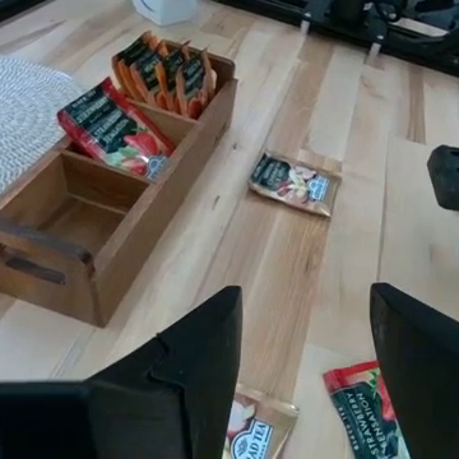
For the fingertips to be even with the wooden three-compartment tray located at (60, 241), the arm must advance 9.9cm.
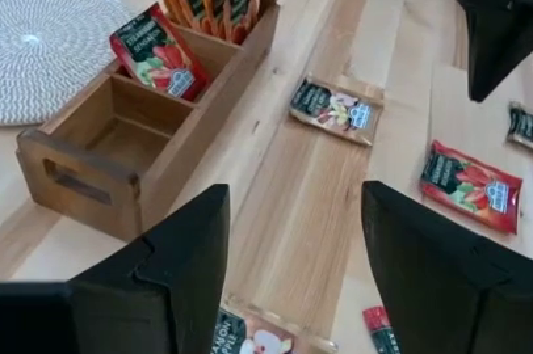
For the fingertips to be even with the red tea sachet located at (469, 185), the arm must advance 20.0cm.
